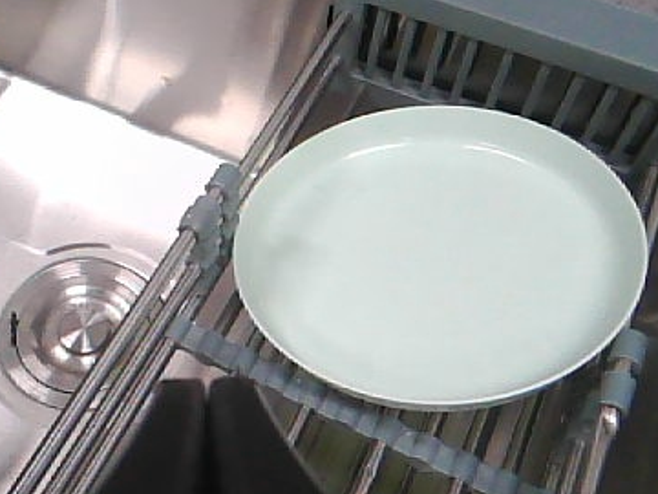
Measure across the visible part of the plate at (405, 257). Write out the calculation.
Real span ≈ 17.8 cm
Endpoints: (234, 257), (646, 257)
Apparent span = 646 - 234 = 412 px
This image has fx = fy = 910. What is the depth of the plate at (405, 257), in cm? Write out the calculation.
Distance = focal length · real span / apparent span = 910 · 17.8 / 412 = 39.3 cm
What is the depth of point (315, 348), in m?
0.408
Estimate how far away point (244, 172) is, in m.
0.425
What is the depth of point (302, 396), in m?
0.418
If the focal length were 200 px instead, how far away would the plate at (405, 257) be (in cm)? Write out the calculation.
Distance = focal length · real span / apparent span = 200 · 17.8 / 412 = 8.6 cm
